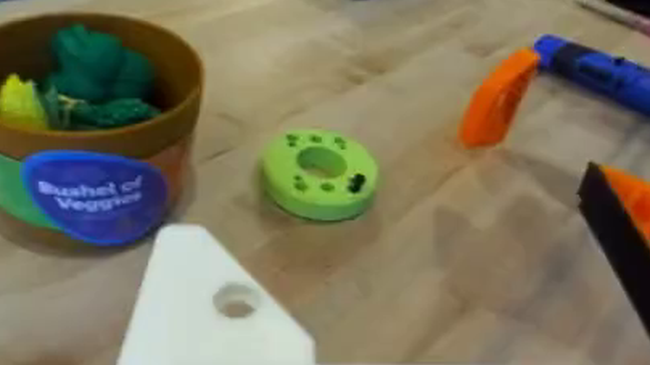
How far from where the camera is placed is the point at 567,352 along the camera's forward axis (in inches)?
14.33

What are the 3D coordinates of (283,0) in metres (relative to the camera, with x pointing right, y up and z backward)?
(-0.050, 0.221, -0.703)

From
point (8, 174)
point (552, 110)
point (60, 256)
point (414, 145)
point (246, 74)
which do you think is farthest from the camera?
point (552, 110)

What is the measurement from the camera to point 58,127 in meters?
0.316

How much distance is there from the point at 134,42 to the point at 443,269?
0.259m

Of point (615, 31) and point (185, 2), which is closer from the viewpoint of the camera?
point (185, 2)

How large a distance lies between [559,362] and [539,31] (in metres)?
0.535

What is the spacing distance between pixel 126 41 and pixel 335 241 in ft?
0.645

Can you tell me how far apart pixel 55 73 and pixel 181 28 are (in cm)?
24.3

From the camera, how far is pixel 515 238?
43.8 cm

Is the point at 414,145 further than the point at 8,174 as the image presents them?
Yes

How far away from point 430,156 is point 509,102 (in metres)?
0.084

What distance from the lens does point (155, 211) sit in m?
0.353

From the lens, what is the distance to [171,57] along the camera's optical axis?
0.384 m

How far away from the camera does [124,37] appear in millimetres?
389

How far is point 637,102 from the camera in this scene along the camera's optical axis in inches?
24.54

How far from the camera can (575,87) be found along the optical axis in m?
0.659

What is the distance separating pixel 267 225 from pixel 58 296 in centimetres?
13.7

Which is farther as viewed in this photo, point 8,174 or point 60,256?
point 60,256

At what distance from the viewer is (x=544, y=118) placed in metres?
0.590

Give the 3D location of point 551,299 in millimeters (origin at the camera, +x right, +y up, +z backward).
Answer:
(150, -78, -397)

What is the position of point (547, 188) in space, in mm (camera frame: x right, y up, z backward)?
(186, -5, -496)

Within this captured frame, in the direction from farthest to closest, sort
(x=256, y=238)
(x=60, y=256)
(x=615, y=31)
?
(x=615, y=31) → (x=256, y=238) → (x=60, y=256)
